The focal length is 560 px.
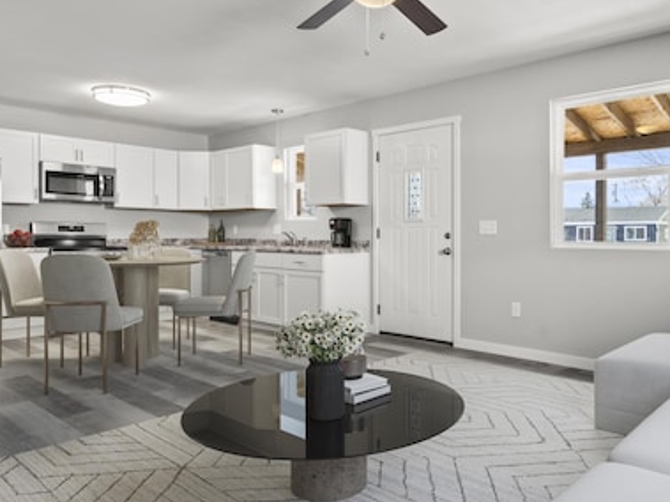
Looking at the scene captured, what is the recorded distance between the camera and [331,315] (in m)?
2.14

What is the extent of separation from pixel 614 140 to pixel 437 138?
5.16ft

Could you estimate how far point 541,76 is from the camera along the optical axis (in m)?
4.31

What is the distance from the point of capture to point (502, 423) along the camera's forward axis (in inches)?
118

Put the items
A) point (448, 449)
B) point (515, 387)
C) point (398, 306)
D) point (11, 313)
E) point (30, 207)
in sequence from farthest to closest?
1. point (30, 207)
2. point (398, 306)
3. point (11, 313)
4. point (515, 387)
5. point (448, 449)

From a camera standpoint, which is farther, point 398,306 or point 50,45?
point 398,306

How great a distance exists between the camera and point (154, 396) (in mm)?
3703

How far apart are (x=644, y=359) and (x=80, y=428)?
2.96 meters

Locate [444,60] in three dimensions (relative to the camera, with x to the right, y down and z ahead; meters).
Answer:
(0.89, -1.52, 4.39)

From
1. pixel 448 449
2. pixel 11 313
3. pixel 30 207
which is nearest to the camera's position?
pixel 448 449

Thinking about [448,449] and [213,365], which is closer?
[448,449]

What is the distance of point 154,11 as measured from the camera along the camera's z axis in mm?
3572

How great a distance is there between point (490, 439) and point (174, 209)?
564 centimetres

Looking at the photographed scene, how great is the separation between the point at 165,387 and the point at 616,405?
2812 millimetres

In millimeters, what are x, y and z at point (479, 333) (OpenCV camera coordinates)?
(1274, 716, 4802)

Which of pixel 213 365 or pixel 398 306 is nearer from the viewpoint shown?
pixel 213 365

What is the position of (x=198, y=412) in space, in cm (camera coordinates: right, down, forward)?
(-52, 63, 225)

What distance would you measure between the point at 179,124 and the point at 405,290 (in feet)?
12.4

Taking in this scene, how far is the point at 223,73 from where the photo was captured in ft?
16.1

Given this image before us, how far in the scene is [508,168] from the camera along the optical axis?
4553 mm

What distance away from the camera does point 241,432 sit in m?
2.04

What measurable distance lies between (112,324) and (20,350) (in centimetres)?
188
